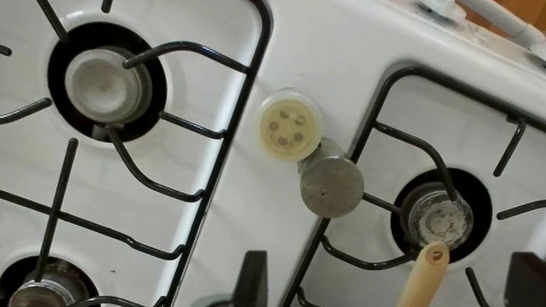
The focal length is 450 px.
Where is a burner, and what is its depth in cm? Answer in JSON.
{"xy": [103, 94], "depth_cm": 37.9}
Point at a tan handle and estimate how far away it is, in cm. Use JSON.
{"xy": [431, 263], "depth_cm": 30.1}
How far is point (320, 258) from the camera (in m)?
0.434
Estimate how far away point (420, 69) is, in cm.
37.6
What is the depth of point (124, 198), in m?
0.416
